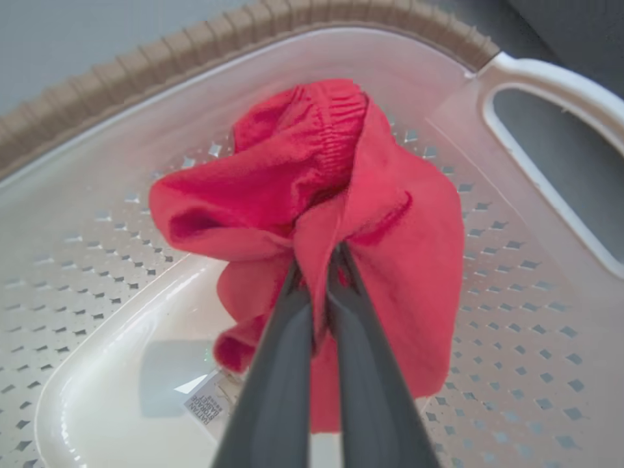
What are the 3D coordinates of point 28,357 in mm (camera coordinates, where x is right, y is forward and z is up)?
(-152, 174, -66)

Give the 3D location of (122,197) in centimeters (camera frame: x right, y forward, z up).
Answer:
(-7.8, 13.5, 1.5)

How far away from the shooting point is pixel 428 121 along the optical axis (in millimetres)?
138

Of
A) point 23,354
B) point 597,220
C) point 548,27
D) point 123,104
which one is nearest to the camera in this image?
point 123,104

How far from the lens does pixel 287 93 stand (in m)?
0.13

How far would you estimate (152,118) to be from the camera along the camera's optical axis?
4.30 inches

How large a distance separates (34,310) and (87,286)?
0.03 m

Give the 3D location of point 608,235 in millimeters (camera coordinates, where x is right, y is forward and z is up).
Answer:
(308, 303, -2)

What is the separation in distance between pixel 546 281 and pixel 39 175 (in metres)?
0.20

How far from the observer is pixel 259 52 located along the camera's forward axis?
10.8 centimetres

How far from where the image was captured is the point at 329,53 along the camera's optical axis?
0.12m

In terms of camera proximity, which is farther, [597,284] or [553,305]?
[553,305]

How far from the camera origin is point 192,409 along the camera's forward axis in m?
0.22

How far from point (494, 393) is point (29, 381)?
26.5 centimetres

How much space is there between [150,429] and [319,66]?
243 mm

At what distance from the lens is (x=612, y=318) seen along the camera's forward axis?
125mm

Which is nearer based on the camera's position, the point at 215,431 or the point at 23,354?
the point at 23,354

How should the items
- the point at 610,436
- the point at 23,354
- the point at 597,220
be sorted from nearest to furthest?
the point at 610,436
the point at 23,354
the point at 597,220

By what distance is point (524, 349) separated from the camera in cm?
16.5

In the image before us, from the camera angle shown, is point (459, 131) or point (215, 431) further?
point (215, 431)

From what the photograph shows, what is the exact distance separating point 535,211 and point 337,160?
0.300ft

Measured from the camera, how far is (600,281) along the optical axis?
123mm

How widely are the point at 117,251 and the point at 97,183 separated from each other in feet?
0.19
